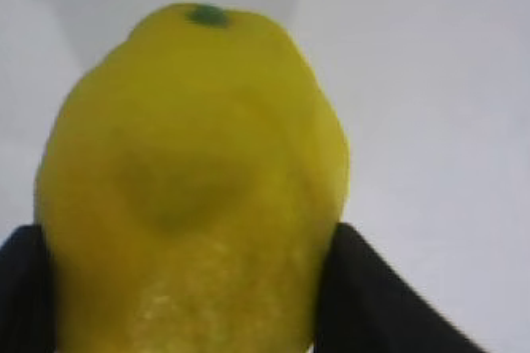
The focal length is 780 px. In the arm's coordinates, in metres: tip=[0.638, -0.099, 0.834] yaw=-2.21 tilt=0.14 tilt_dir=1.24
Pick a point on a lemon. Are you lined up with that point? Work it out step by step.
Lemon: pixel (188, 215)
Where the gripper would land: (180, 278)
Offset right in the picture ≈ 0.003 m
Offset up in the picture ≈ 0.020 m
Picture right, in the arm's axes = (cos(yaw), sin(yaw)) = (cos(-2.21), sin(-2.21)) = (-0.597, -0.803)
Picture up, in the arm's axes = (-sin(yaw), cos(yaw)) = (0.803, -0.597)
Move = offset right × picture right + offset up × picture up = 0.003 × (-0.597, -0.803) + 0.020 × (0.803, -0.597) = (0.014, -0.014) m
Target = tip + move = (0.638, -0.099) + (0.014, -0.014) = (0.652, -0.113) m
Length of the move = √(0.014² + (-0.014)²) = 0.01980 m
Lined up (within 0.02 m)? 0.01980 < 0.02, so yes
